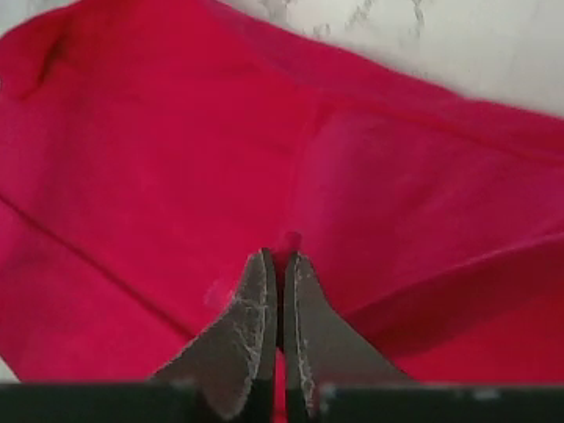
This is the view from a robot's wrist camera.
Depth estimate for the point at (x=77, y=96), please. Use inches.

Close to 19.9 in.

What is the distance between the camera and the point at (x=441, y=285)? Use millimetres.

The point at (x=441, y=285) sits about 249 mm away.

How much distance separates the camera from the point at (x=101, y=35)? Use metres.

Its depth is about 0.482 m.

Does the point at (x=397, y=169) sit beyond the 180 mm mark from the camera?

Yes

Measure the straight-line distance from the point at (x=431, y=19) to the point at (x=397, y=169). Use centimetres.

They're about 8.4 cm apart.

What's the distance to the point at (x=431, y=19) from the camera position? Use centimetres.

About 30.8 cm from the camera.

